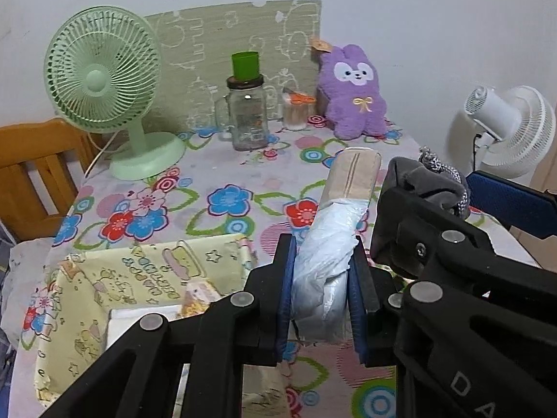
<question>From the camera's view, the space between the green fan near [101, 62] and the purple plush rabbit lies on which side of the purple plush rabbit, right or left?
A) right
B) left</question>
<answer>B) left</answer>
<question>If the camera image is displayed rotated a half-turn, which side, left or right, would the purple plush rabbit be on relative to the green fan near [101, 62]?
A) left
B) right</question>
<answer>A) left</answer>
